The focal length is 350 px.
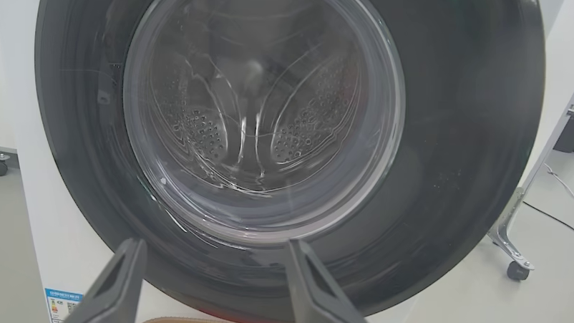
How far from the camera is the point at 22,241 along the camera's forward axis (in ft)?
2.158

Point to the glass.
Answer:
[264, 92]

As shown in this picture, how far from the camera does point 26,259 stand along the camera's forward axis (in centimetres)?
61.3

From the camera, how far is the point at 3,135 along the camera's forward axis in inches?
34.82

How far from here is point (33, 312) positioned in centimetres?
50.2
